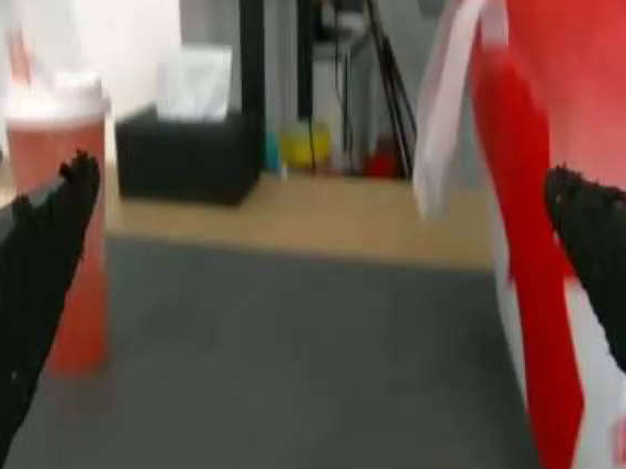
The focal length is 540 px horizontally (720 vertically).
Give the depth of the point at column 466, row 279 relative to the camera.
61.9 centimetres

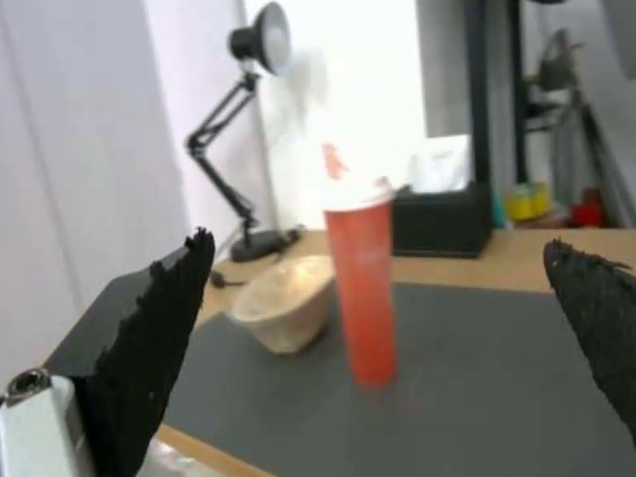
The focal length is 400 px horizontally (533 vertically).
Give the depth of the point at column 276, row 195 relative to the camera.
126.5 centimetres

